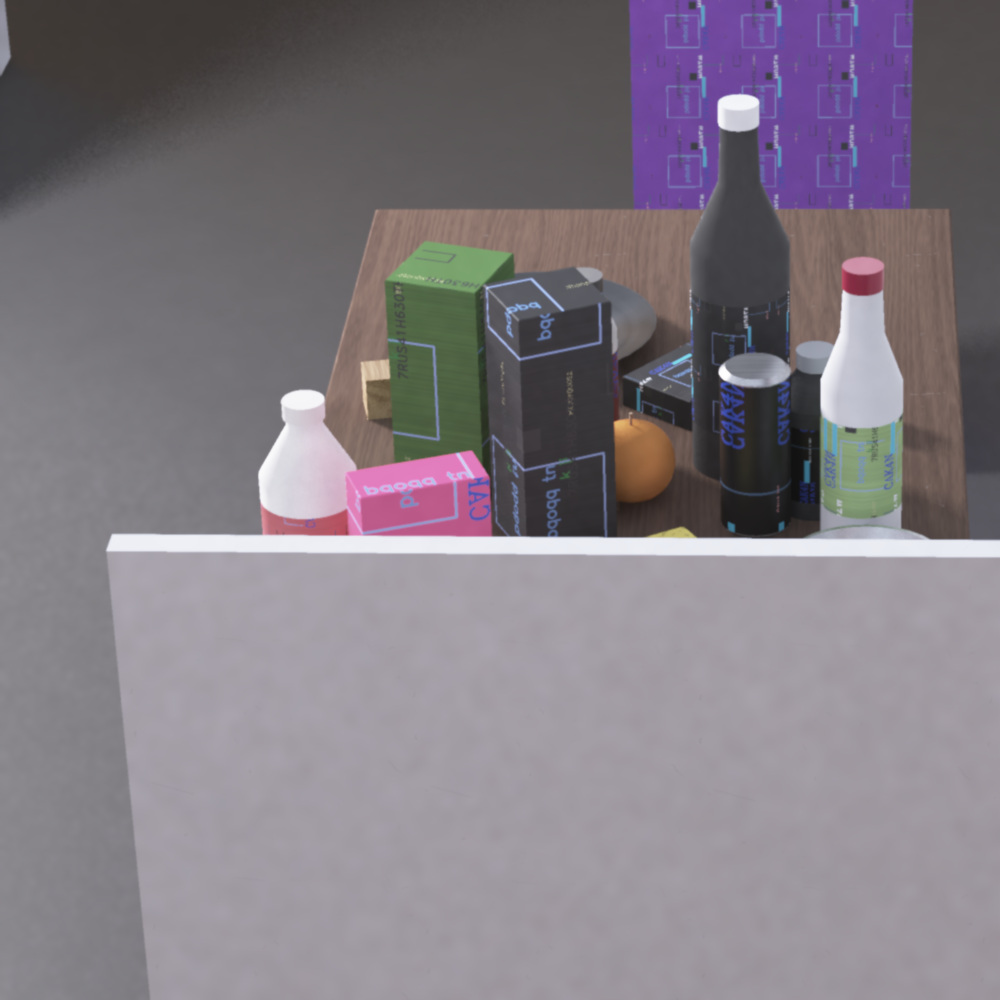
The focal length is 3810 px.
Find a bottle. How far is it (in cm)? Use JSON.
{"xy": [735, 275], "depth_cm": 286.7}
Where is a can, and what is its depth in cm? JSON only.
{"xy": [755, 445], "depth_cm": 282.8}
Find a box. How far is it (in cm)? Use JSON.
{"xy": [551, 406], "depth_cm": 280.4}
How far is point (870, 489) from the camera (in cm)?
279.7
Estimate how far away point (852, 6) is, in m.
4.157
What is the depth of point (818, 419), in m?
2.850
